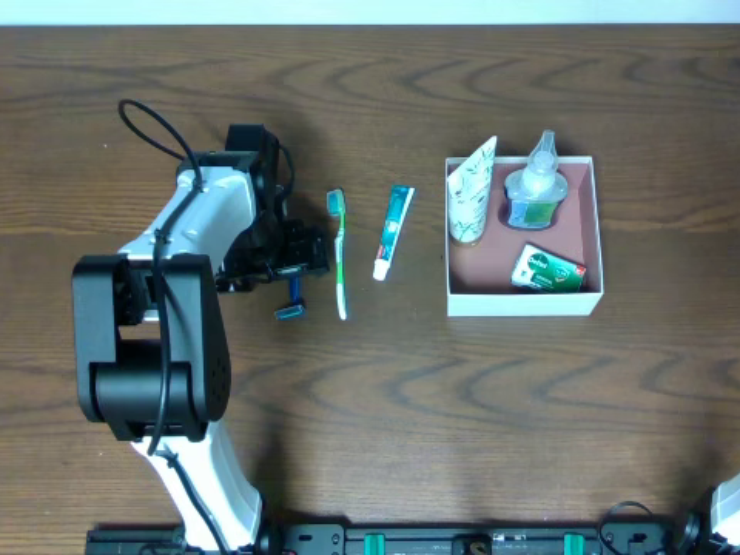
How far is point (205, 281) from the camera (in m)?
0.51
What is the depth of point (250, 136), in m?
0.77
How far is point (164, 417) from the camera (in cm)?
51.2
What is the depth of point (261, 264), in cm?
83.5
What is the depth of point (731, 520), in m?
0.65
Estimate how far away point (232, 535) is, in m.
0.65
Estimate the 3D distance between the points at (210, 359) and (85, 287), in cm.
10.0
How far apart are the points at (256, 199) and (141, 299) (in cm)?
19.6
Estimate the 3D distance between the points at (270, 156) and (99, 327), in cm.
34.7
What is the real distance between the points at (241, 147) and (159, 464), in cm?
35.7
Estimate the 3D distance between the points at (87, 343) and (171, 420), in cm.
8.1
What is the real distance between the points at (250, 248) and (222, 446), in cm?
25.1
